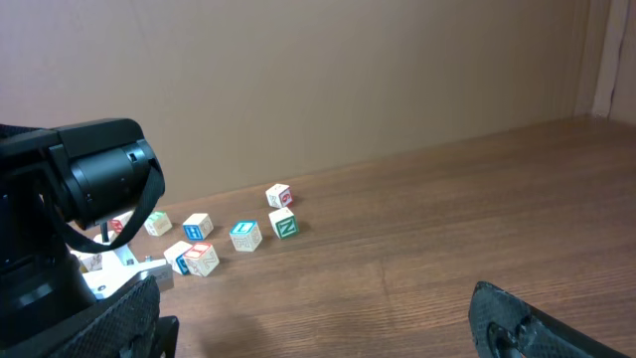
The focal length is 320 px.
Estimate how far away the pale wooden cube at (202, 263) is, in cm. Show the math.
Real size ≈ 4.4 cm
Opposite edges: (193, 244), (208, 274)
Size in the image = √((208 − 193)² + (274 − 244)²) = 34 px
Distance from the camera = focal length × real size / size in the image = 320 × 4.4 / 34 = 41.4 cm
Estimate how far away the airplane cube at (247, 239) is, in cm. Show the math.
Real size ≈ 4.3 cm
Opposite edges: (241, 222), (251, 251)
Size in the image = √((251 − 241)² + (251 − 222)²) = 31 px
Distance from the camera = focal length × real size / size in the image = 320 × 4.3 / 31 = 44.4 cm
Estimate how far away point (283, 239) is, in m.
0.455
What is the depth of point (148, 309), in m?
0.089
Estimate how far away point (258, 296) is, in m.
0.362
